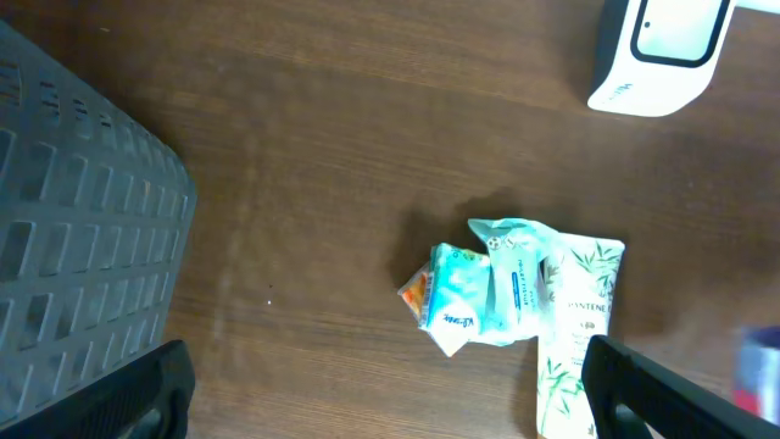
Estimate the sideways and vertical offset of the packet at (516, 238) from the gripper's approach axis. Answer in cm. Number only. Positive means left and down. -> (-11.3, 9.8)
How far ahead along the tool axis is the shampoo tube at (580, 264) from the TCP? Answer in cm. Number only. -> 24.4
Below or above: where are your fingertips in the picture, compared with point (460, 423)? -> above
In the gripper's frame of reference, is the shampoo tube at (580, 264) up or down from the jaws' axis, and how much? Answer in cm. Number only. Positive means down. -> 12.7
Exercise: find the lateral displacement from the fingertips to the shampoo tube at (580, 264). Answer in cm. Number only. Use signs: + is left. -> -17.9
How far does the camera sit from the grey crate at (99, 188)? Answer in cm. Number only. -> 22.8
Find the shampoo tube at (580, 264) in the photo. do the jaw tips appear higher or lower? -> lower
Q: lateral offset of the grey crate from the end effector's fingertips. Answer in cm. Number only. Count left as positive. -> 16.9
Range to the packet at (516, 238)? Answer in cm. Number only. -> 35.4
